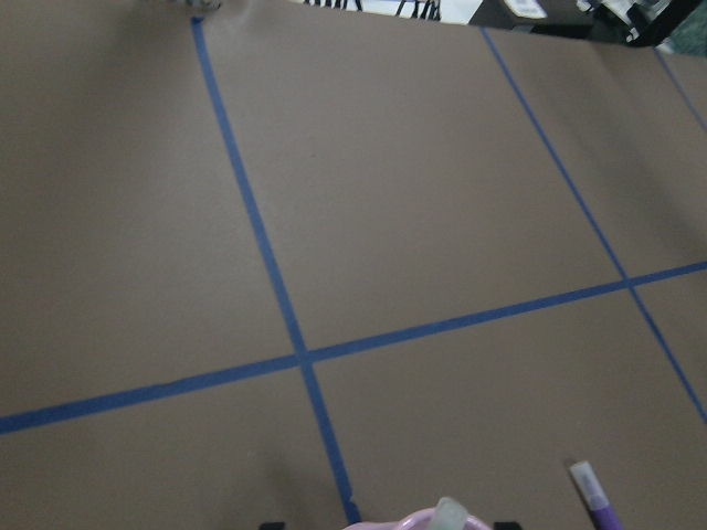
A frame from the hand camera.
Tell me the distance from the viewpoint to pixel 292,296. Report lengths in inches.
15 inches.
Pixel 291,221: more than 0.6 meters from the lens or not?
No.
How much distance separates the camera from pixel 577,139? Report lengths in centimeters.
59 centimeters.
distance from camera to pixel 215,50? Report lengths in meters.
0.46 meters.
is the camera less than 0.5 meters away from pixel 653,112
No.
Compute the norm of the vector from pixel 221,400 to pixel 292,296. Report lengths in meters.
0.09 meters.
